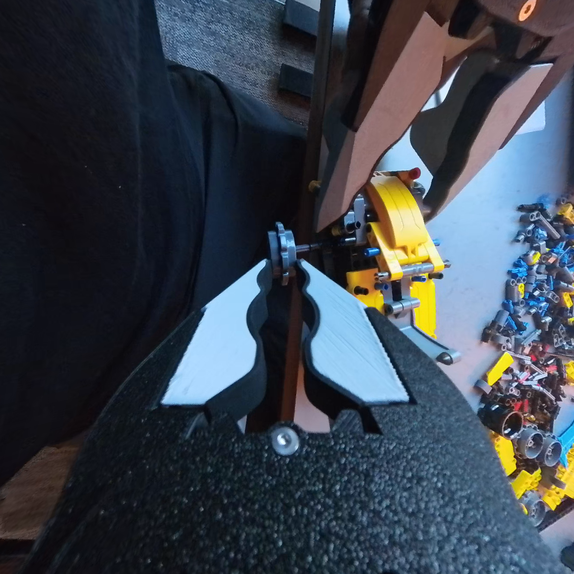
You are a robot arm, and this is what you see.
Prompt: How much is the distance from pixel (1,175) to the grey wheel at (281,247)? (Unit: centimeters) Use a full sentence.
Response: Between pixel (1,175) and the grey wheel at (281,247), the distance is 10.6 centimeters.

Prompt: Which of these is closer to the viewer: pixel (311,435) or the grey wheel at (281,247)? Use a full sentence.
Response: Pixel (311,435) and the grey wheel at (281,247) differ in depth, and the closer of them is pixel (311,435).

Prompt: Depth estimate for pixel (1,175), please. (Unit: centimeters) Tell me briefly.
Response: Along the camera's viewing axis, pixel (1,175) is 7.5 centimeters out.

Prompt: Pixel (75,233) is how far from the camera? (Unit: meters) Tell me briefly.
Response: The depth of pixel (75,233) is 0.098 meters.

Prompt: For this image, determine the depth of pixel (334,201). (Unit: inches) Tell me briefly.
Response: The camera sees pixel (334,201) at a depth of 5.5 inches.

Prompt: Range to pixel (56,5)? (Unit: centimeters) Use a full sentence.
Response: In this image, the depth of pixel (56,5) is roughly 7.5 centimeters.

